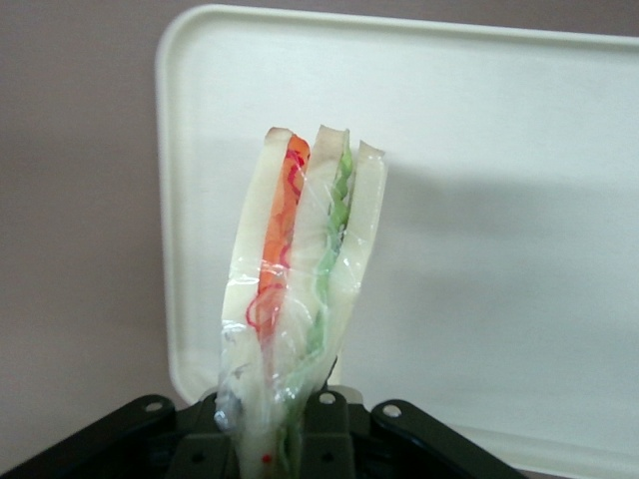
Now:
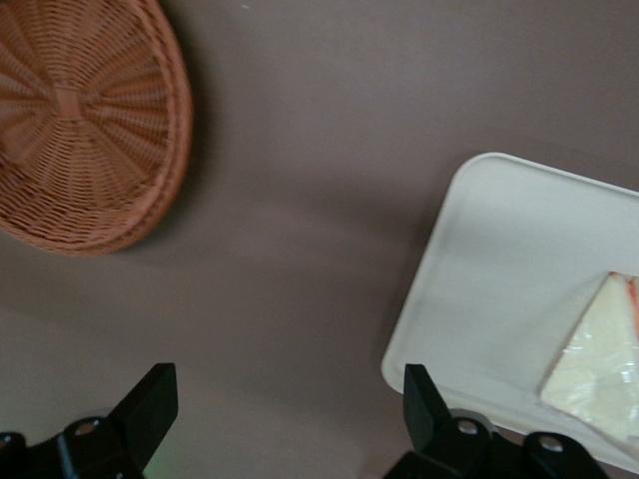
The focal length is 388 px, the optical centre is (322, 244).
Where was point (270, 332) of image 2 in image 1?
[34, 358]
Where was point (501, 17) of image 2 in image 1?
out of view
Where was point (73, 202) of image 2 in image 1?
out of view
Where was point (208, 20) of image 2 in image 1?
out of view
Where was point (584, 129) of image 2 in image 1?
out of view
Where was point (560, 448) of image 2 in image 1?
on the gripper
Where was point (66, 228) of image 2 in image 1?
out of view
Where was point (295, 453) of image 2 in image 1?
out of view
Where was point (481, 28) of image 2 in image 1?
out of view
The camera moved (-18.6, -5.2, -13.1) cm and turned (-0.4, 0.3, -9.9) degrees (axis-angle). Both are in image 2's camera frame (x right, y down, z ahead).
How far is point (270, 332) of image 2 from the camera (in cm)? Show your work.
Same point in image 1: (34, 358)
Lens distortion: small
Without the rotation = (34, 358) rotated by (0.4, -0.3, 9.9) degrees = (16, 304)
Disparity in x = 16 - 270 = -254 px
Pixels from centre = 16 - 322 = -306 px
Depth = (focal length * move right - pixels from centre * move ahead) / disparity = (388 * (-18.6) - (-306) * (-13.1)) / (-254) = (-7216.8 - 4008.6) / (-254) = -11225.4 / (-254) = 44.2 cm
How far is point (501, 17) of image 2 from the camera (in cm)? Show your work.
Same point in image 1: out of view, so can't triangulate
Depth ~ 30.9 cm
